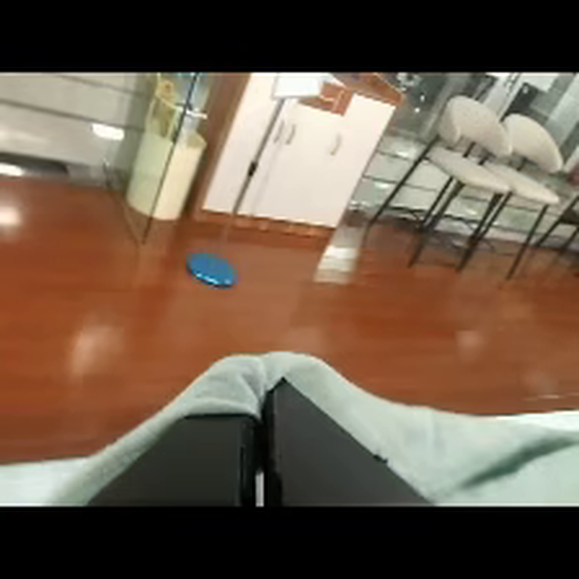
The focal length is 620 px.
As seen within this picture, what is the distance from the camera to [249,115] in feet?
9.412

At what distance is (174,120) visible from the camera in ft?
8.831

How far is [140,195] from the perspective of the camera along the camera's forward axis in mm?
2935

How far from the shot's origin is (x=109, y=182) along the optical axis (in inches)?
119.56

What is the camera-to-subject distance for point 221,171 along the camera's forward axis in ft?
9.834

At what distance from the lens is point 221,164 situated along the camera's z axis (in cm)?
296.8

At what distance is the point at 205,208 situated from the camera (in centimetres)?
308.6

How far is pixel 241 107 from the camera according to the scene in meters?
2.830
